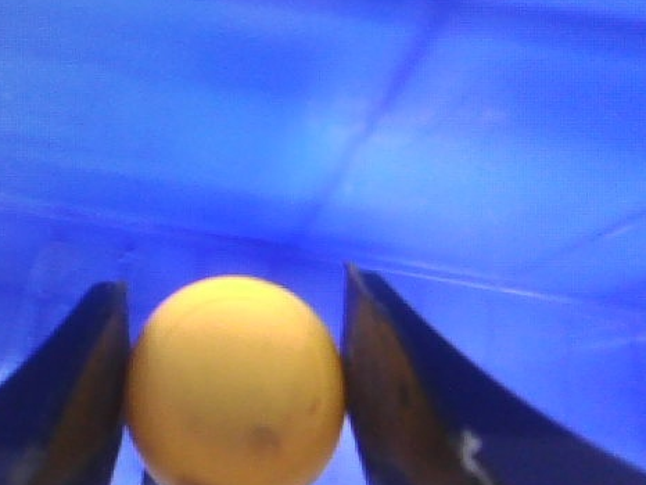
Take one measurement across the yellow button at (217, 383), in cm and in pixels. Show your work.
Real size ≈ 3.4 cm
Edges: (126, 383), (343, 383)
Apparent size = 343 - 126 = 217 px
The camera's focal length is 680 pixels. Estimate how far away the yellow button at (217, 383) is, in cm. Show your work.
Distance = focal length × real size / apparent size = 680 × 3.4 / 217 = 10.7 cm
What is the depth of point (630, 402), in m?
0.177
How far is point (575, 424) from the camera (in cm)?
17.3
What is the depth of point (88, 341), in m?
0.092
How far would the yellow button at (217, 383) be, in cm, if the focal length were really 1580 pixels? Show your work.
Distance = focal length × real size / apparent size = 1580 × 3.4 / 217 = 24.8 cm
